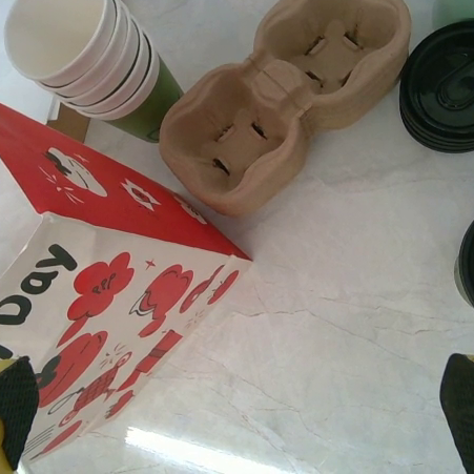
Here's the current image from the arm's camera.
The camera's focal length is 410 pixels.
Query: Is the black lid @ (x=471, y=75) within the 50 cm mark from the gripper's fingertips when measured in a straight line?
Result: yes
Query: Which way must the black lid @ (x=471, y=75) move to reach the brown pulp cup carrier @ (x=328, y=56), left or right?
Result: left
